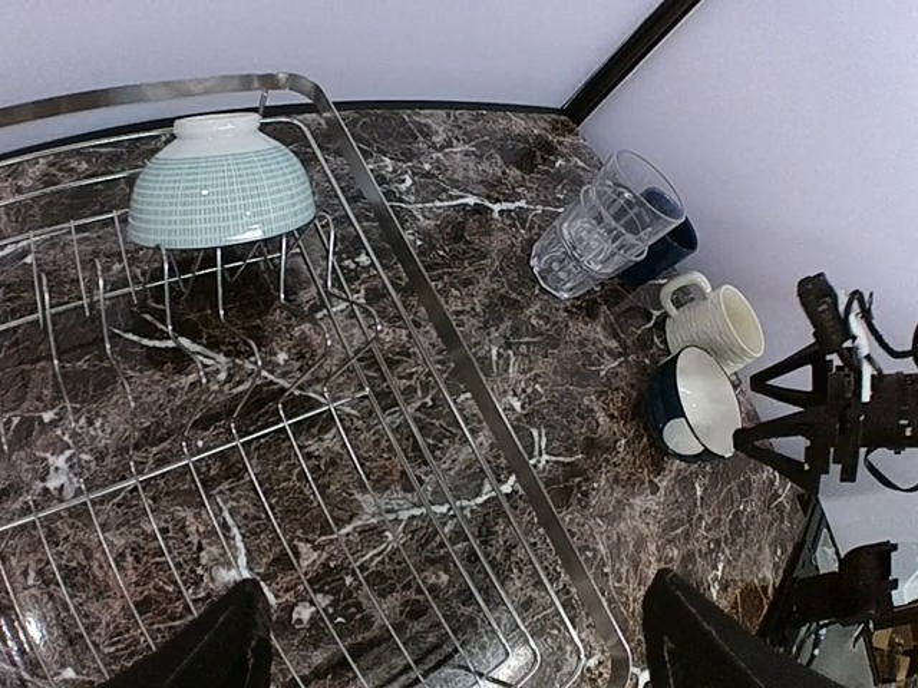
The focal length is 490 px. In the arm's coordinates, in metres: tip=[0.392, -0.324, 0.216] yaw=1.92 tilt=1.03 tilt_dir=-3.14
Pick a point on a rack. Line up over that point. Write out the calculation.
Rack: at (141, 419)
Going straight down, the gripper lands at: (284, 597)
Error right in the image ≈ -0.098 m
Error up in the image ≈ 0.089 m
Image right, in the arm's axes = (cos(yaw), sin(yaw)) = (cos(1.92), sin(1.92)) = (-0.342, 0.940)
Image up, in the arm's axes = (-sin(yaw), cos(yaw)) = (-0.940, -0.342)
Move = error right · image right + error up · image up = -0.098 · (-0.342, 0.940) + 0.089 · (-0.940, -0.342) = (-0.050, -0.123) m
Goal = tip + move = (0.392, -0.324) + (-0.050, -0.123) = (0.342, -0.447) m
Length of the move = √((-0.050)² + (-0.123)²) = 0.133 m
Lined up already (within 0.02 m)? 0.133 ≥ 0.02, so no
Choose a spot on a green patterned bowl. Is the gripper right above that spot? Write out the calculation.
Green patterned bowl: at (224, 185)
Going straight down, the gripper lands at: (284, 597)
Error right in the image ≈ -0.077 m
Error up in the image ≈ 0.172 m
Image right, in the arm's axes = (cos(yaw), sin(yaw)) = (cos(1.92), sin(1.92)) = (-0.342, 0.940)
Image up, in the arm's axes = (-sin(yaw), cos(yaw)) = (-0.940, -0.342)
Move = error right · image right + error up · image up = -0.077 · (-0.342, 0.940) + 0.172 · (-0.940, -0.342) = (-0.135, -0.131) m
Goal = tip + move = (0.392, -0.324) + (-0.135, -0.131) = (0.257, -0.455) m
Length of the move = √((-0.135)² + (-0.131)²) = 0.188 m
Lined up (within 0.02 m)? 0.188 ≥ 0.02, so no
